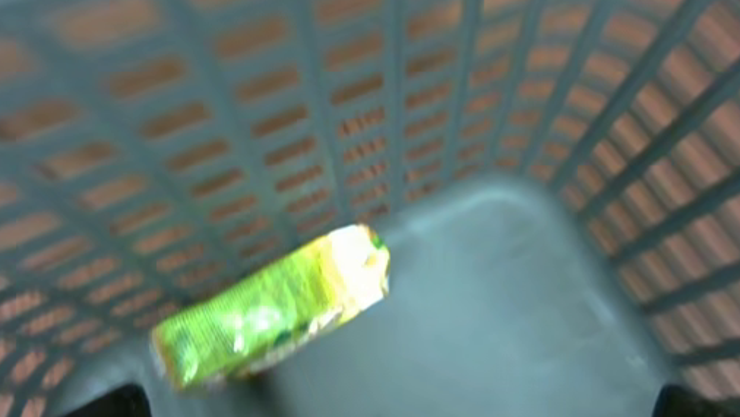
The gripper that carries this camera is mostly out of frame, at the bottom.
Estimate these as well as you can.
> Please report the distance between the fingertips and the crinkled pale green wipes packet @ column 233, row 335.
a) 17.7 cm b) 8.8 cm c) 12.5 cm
a
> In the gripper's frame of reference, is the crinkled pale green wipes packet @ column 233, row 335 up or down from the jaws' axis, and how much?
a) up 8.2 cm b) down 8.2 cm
b
